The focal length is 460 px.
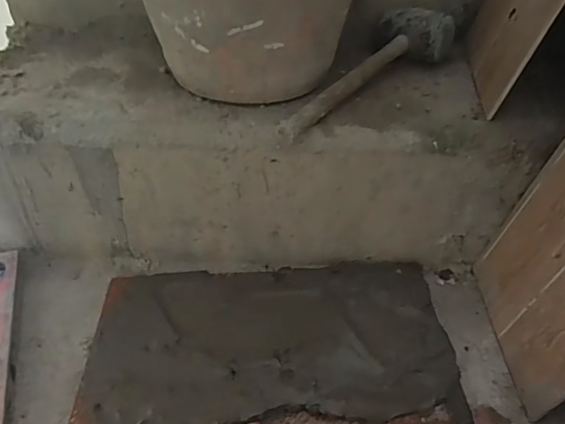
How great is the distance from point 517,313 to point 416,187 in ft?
0.59

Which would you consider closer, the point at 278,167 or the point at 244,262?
the point at 278,167

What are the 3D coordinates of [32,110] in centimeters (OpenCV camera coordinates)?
(-26.5, -10.7, 50.2)

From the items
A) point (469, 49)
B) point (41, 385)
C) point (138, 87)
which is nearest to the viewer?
point (41, 385)

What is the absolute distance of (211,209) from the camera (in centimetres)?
55.9

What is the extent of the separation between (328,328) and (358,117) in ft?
0.78

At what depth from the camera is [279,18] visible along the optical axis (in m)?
0.44

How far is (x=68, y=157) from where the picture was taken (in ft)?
1.69

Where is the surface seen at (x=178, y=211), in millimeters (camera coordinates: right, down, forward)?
(-125, -1, 560)

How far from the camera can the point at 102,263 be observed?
0.61 meters

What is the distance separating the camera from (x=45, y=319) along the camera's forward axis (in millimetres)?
552

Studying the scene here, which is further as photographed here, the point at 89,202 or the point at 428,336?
the point at 89,202

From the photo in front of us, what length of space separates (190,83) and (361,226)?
262mm

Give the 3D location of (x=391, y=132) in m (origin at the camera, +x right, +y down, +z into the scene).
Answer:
(0.119, -0.086, 0.493)

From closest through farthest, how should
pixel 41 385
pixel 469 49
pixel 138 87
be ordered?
pixel 41 385
pixel 138 87
pixel 469 49

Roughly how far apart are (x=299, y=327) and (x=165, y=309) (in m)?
0.16

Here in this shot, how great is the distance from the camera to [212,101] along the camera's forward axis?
20.61 inches

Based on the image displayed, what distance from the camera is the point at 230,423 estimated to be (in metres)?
0.44

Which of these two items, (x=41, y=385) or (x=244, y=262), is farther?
(x=244, y=262)

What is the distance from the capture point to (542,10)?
0.43 m

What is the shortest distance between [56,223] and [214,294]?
0.22m

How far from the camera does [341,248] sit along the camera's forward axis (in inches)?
23.44

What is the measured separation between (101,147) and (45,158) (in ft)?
0.22
